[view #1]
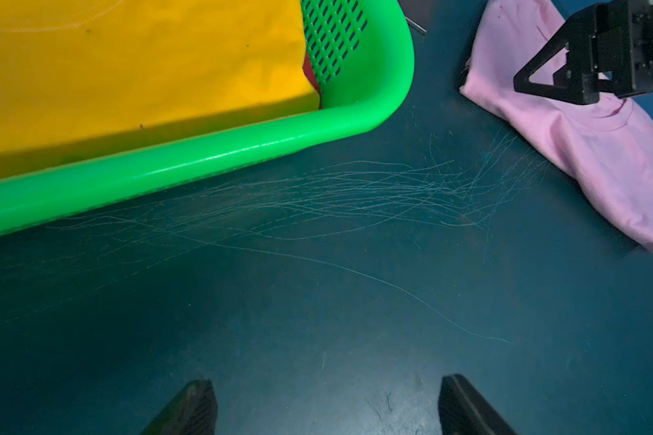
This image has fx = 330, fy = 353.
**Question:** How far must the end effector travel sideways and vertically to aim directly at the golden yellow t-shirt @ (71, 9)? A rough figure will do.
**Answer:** Left by 156 mm, up by 87 mm.

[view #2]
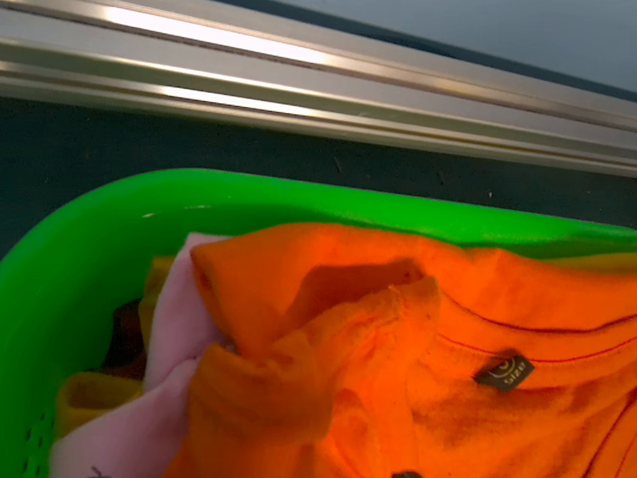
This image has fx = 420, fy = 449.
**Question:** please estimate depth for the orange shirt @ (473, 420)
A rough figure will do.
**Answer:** 174 mm.

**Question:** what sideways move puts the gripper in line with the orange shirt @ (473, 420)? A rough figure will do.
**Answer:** Right by 90 mm.

